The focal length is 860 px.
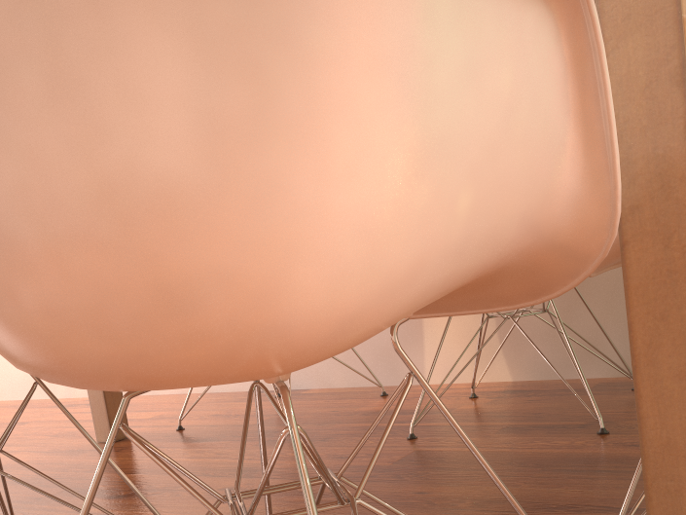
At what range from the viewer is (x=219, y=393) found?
3.43 metres

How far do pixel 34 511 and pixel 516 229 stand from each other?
1.61m

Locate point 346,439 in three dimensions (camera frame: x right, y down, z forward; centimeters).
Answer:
(1, 49, 226)

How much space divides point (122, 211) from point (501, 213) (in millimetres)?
328

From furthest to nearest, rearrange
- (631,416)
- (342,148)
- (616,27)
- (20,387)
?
1. (20,387)
2. (631,416)
3. (616,27)
4. (342,148)

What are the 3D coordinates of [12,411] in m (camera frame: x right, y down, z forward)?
(-1.48, 0.69, 3.82)

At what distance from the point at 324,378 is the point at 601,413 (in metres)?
1.27

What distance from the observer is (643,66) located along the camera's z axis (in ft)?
2.69

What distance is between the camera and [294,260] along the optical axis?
1.88 feet

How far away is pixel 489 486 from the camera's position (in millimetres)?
1650

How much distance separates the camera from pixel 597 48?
75 cm

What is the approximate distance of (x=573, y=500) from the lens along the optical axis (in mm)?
1490

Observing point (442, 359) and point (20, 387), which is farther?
point (20, 387)

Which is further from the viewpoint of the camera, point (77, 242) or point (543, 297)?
point (543, 297)

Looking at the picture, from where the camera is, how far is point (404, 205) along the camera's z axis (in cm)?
61

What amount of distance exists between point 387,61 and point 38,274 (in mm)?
277

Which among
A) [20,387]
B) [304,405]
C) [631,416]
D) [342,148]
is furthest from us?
[20,387]

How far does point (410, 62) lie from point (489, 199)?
0.16 m

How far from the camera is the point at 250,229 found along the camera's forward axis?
1.84ft

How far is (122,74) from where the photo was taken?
538 mm

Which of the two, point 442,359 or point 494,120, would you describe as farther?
point 442,359

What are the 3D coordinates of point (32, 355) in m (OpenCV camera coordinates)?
(-0.24, 0.08, 0.66)

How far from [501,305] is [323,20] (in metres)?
0.48
